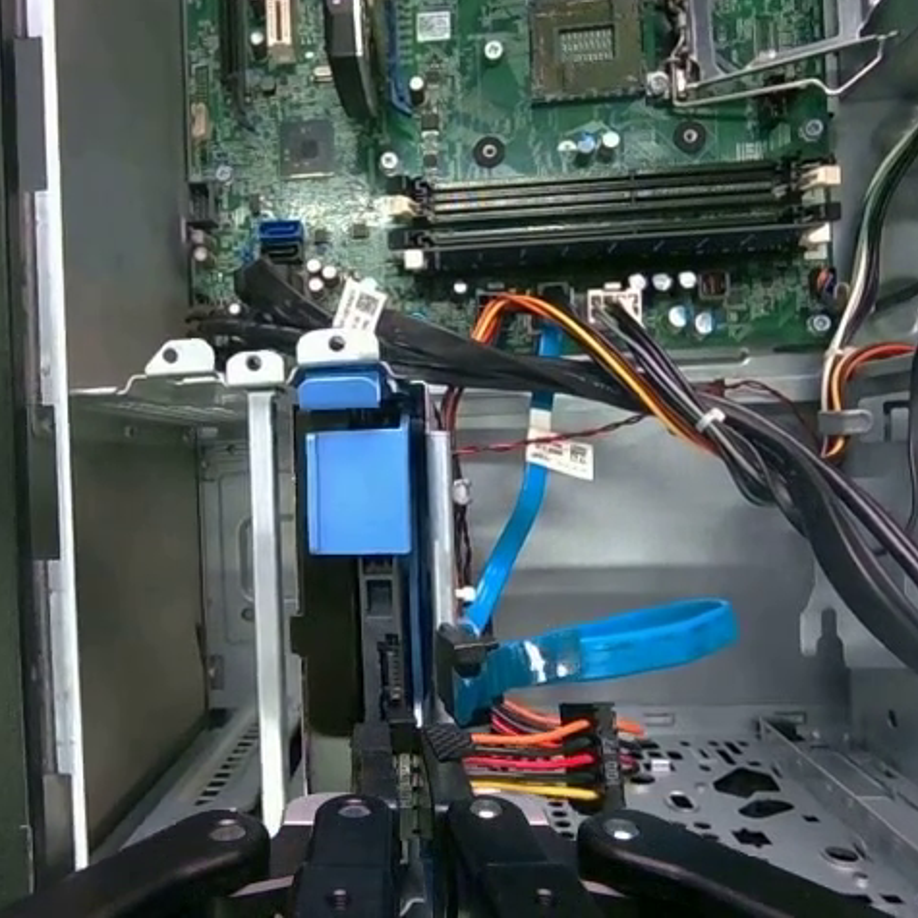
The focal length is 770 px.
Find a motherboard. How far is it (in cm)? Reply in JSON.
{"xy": [453, 149], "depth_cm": 29.7}
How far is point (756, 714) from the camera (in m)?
0.30
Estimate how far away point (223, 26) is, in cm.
29.9
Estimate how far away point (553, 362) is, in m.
0.25
